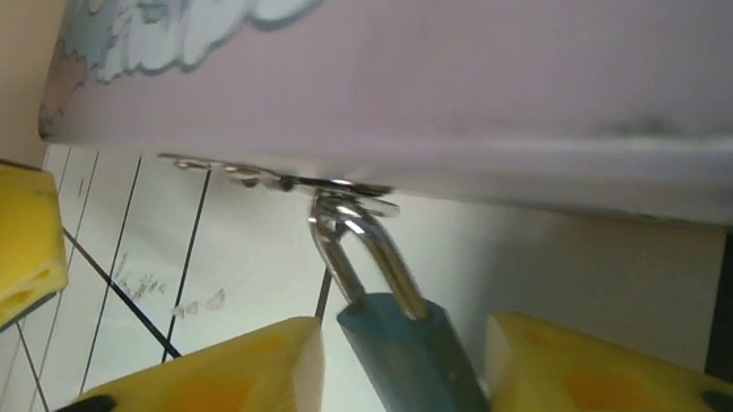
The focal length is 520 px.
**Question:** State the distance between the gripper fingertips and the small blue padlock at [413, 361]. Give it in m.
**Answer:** 0.012

